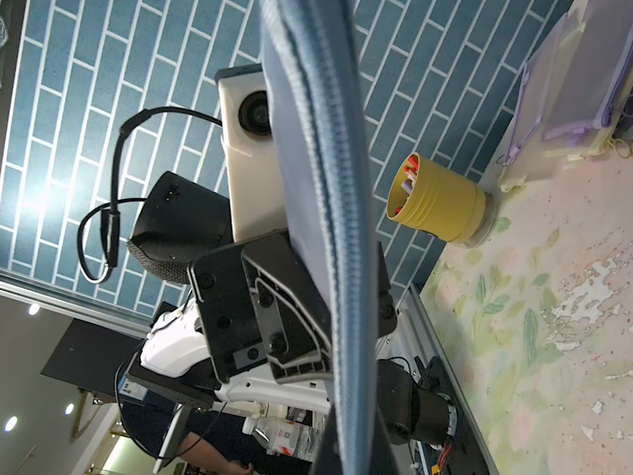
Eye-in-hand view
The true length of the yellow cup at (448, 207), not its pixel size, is 7 in.
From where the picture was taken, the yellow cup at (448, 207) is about 23 in away.
